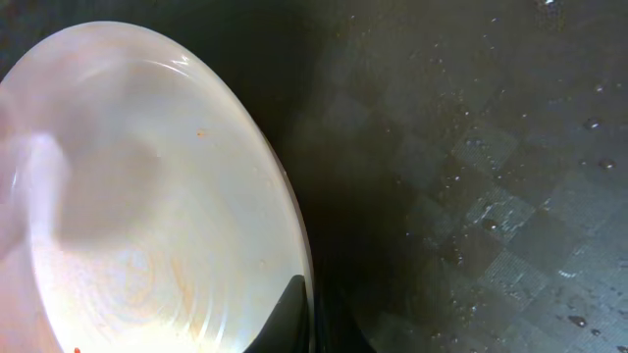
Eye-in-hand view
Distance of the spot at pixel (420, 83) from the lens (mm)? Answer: 92 mm
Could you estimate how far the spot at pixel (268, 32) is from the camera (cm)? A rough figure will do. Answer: 11 cm
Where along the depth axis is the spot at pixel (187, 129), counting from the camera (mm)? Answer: 111 mm
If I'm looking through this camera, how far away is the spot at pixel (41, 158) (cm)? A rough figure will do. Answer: 14 cm
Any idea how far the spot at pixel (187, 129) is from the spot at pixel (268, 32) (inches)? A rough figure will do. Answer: 2 in
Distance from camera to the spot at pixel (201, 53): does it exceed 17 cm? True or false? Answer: false
